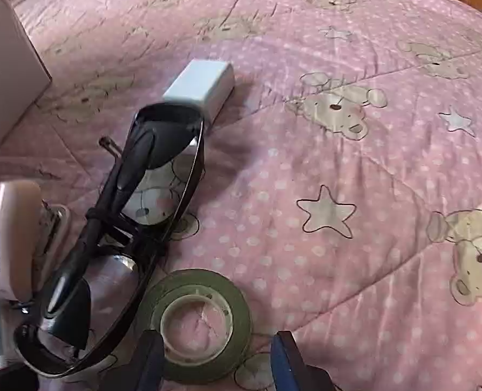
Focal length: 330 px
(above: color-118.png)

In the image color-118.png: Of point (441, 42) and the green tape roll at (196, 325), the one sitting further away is point (441, 42).
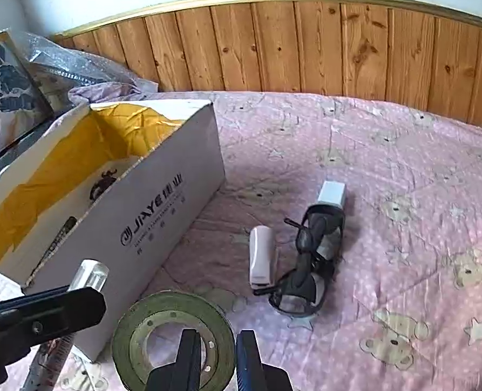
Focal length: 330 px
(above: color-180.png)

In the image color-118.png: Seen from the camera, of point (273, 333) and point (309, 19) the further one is point (309, 19).
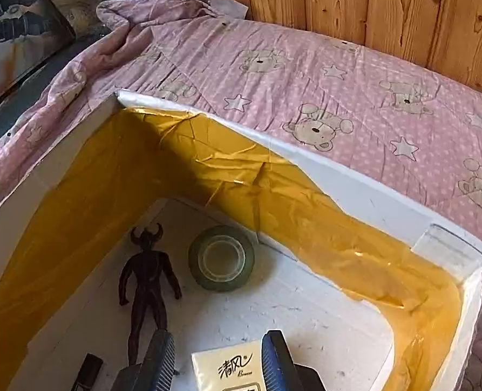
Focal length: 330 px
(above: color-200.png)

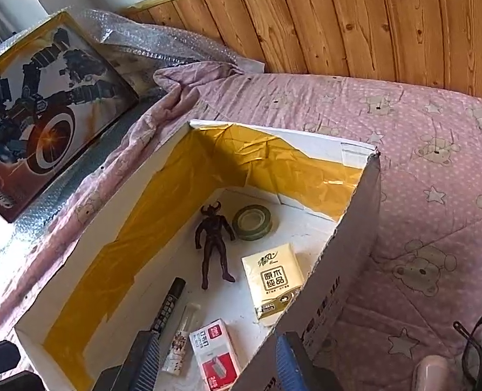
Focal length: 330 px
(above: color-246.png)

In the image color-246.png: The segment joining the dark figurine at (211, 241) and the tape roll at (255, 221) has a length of 0.058 metres.
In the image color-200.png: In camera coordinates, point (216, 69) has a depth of 0.392 metres.
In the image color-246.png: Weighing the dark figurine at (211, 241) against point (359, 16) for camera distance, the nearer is the dark figurine at (211, 241).
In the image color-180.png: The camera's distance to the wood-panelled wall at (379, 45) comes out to 0.567 metres.
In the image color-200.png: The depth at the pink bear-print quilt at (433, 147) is 0.293 metres.
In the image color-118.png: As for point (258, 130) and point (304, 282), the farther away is point (258, 130).
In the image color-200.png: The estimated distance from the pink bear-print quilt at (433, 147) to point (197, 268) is 0.254 metres.
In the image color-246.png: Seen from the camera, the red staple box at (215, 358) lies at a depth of 0.279 metres.
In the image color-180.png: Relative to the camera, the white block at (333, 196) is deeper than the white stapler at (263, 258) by 0.083 metres.
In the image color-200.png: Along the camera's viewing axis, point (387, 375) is 0.183 metres out.
